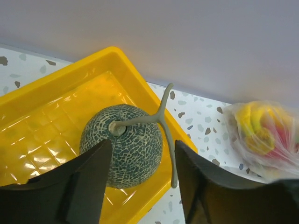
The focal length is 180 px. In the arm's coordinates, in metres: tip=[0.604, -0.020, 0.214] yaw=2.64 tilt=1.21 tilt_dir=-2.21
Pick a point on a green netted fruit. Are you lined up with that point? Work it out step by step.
Green netted fruit: at (123, 145)
Where the gripper would land if it went straight down: (124, 154)
Offset right in the picture: about -0.002 m
Offset up in the picture: about 0.009 m
Picture right, in the arm's axes = (cos(yaw), sin(yaw)) = (cos(2.64), sin(2.64)) = (-0.877, 0.481)
Picture up, in the arm's axes = (-sin(yaw), cos(yaw)) = (-0.481, -0.877)
Move = offset right * picture right + offset up * picture up = -0.002 * (-0.877, 0.481) + 0.009 * (-0.481, -0.877) = (-0.003, -0.009) m
Goal = tip + move = (0.604, -0.020) + (-0.003, -0.009) = (0.601, -0.029) m
Distance to move = sqrt((-0.003)^2 + (-0.009)^2) = 0.009 m
Lined up (within 0.02 m)? 0.009 < 0.02, so yes
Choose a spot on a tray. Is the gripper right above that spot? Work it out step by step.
Tray: at (56, 107)
Where the gripper would land if it went straight down: (124, 154)
Offset right in the picture: about -0.099 m
Offset up in the picture: about 0.088 m
Picture right, in the arm's axes = (cos(yaw), sin(yaw)) = (cos(2.64), sin(2.64)) = (-0.877, 0.481)
Picture up, in the arm's axes = (-sin(yaw), cos(yaw)) = (-0.481, -0.877)
Move = offset right * picture right + offset up * picture up = -0.099 * (-0.877, 0.481) + 0.088 * (-0.481, -0.877) = (0.044, -0.125) m
Goal = tip + move = (0.604, -0.020) + (0.044, -0.125) = (0.648, -0.145) m
Distance to move = sqrt(0.044^2 + (-0.125)^2) = 0.133 m
Lined up (within 0.02 m)? 0.133 >= 0.02, so no
